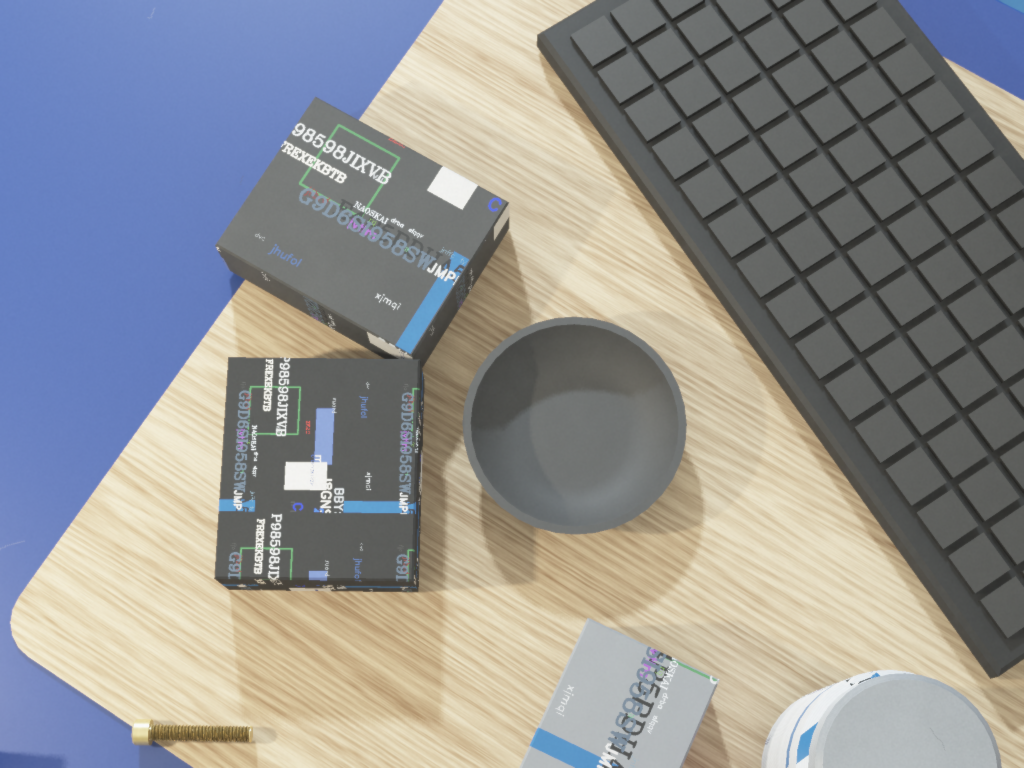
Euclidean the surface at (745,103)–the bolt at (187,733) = 31.7 cm.
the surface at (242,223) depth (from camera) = 58.5 cm.
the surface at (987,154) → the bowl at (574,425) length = 19.3 cm.
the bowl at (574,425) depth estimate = 59.0 cm.
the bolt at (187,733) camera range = 55.8 cm.
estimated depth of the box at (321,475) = 55.8 cm.
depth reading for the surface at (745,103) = 61.1 cm.
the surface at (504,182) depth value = 62.0 cm.
